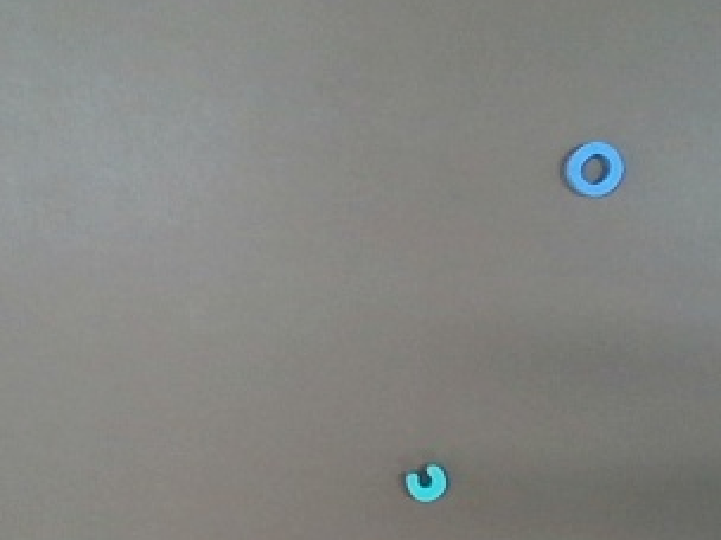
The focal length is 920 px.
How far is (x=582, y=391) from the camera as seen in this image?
597 millimetres

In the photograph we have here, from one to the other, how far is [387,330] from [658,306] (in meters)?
0.171

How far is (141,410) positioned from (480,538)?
0.239m

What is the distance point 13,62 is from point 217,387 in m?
0.242

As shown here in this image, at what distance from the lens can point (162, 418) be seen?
590mm

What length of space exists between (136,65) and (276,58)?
0.088m

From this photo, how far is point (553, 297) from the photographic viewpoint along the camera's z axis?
59.4 cm

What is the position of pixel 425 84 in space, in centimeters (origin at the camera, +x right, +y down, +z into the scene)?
(3.9, -11.4, 58.7)

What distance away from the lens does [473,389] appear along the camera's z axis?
59.5 cm

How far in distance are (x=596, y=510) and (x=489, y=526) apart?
0.070 m

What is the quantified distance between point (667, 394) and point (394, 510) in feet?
0.624

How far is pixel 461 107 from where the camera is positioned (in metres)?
0.588

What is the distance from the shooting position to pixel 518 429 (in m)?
0.597

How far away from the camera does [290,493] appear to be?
1.950 feet

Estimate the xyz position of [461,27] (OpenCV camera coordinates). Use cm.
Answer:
(6.0, -14.7, 58.6)

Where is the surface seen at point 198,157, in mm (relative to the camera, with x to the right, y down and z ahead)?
(-103, -70, 584)

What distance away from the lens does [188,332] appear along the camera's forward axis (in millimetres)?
588

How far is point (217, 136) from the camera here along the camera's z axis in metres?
0.584
